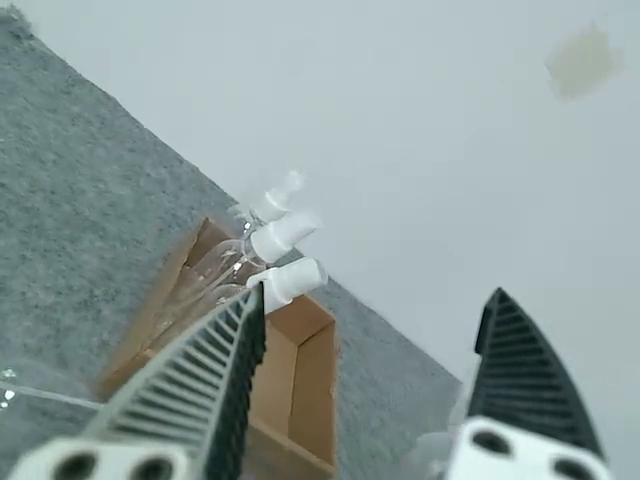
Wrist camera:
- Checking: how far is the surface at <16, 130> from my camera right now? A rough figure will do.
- About 31 cm from the camera.
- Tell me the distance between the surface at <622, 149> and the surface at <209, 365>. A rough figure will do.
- It's about 52 cm.
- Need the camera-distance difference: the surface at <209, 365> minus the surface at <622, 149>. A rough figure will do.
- Estimated -37 cm.
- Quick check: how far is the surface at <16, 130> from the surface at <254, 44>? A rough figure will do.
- approx 23 cm
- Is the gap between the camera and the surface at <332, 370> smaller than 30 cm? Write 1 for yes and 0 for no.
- 0
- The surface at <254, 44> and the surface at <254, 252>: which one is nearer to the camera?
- The closer one is the surface at <254, 252>.
